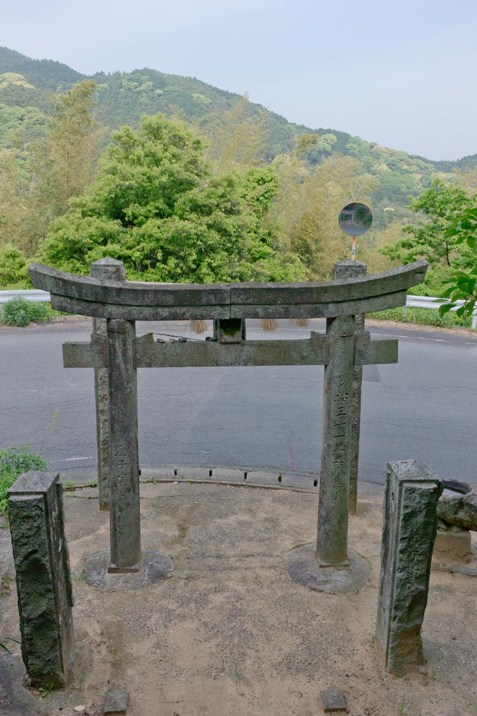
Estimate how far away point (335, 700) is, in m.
3.453
